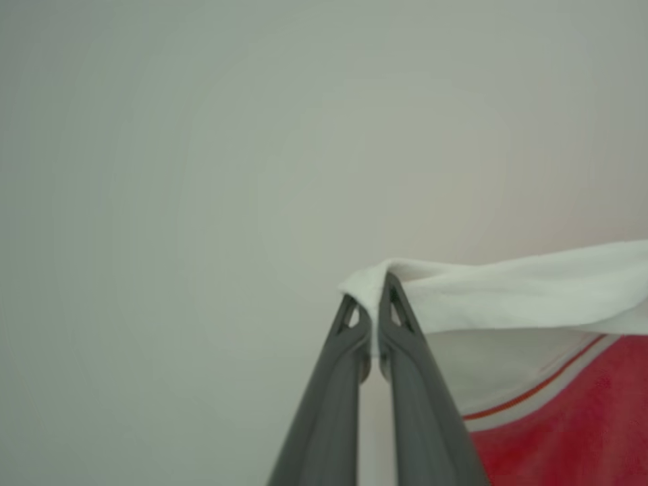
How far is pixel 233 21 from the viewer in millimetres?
256

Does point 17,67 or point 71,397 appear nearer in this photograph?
point 17,67

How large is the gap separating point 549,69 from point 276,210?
0.866ft

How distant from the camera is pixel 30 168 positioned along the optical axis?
25.9 cm

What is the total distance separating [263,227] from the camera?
0.274 meters

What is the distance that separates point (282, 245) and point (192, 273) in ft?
0.236

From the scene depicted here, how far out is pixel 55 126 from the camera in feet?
0.835

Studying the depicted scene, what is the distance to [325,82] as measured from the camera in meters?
0.262

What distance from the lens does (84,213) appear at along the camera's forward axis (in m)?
0.266

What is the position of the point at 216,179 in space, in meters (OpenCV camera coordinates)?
(-0.083, -0.050, 0.269)

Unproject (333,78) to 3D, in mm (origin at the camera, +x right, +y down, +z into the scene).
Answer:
(7, -130, 261)

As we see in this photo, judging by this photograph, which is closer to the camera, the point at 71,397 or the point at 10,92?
the point at 10,92

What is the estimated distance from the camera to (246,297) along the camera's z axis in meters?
0.279

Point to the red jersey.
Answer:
(607, 418)

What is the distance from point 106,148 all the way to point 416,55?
0.249m

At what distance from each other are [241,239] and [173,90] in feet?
0.402

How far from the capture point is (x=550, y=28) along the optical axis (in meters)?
0.257
